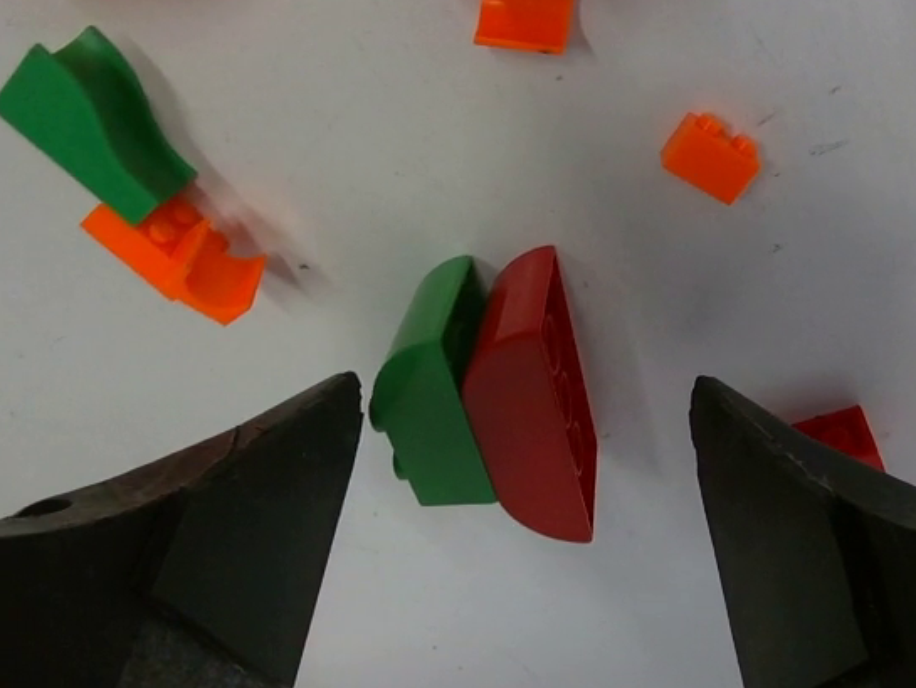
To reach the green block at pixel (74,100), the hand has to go left.
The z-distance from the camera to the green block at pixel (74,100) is 12cm.
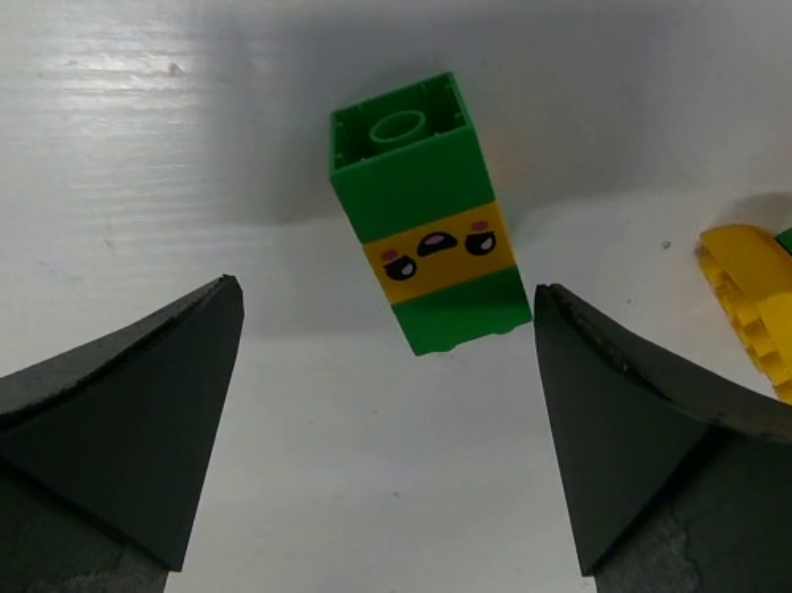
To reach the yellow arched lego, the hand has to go right.
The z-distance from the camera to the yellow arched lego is 17cm.
